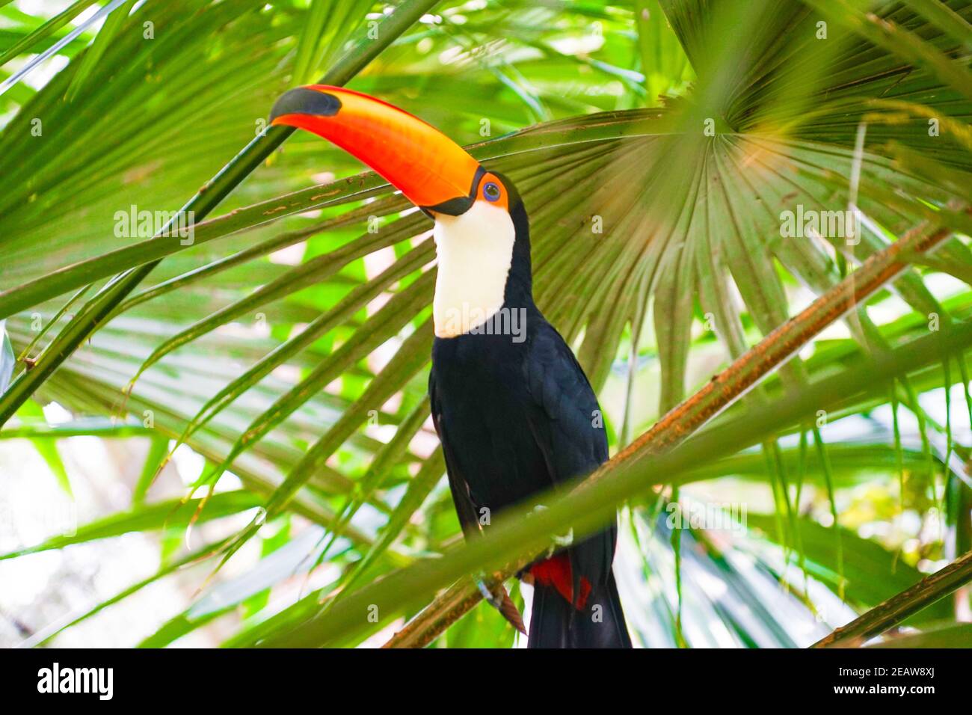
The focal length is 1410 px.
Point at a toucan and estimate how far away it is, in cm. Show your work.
Pixel: (488, 357)
Edges: (379, 100), (605, 645)
Size in the image = √((605 − 379)² + (645 − 100)²) = 590 px
True size ≈ 49.8 cm
Distance = focal length × true size / size in the image = 1410 × 49.8 / 590 = 119.0 cm
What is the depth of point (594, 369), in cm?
117.6
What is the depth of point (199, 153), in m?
1.336
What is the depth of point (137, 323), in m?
1.354
